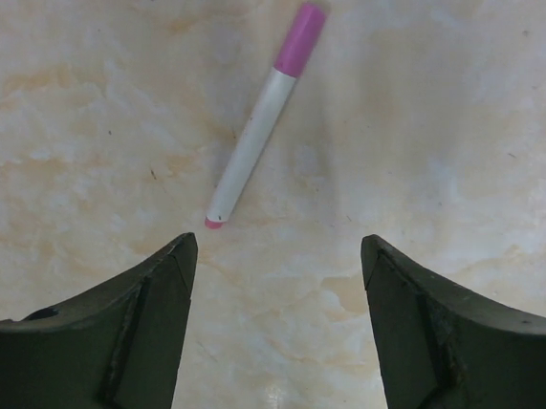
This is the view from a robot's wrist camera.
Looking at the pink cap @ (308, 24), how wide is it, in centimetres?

1.3

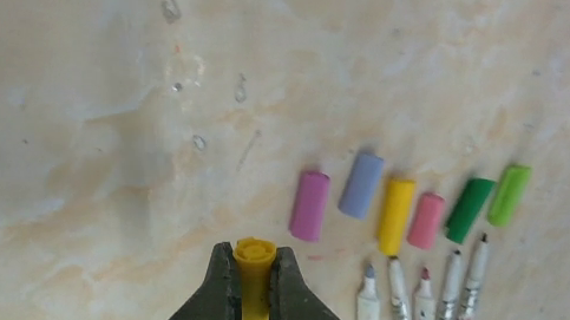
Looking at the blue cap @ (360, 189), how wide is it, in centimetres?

1.4

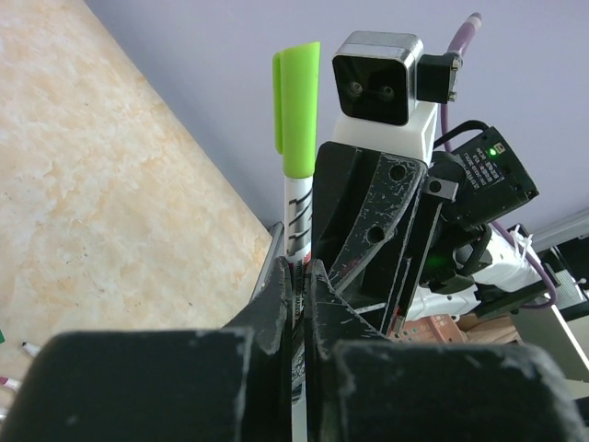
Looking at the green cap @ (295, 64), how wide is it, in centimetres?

1.4

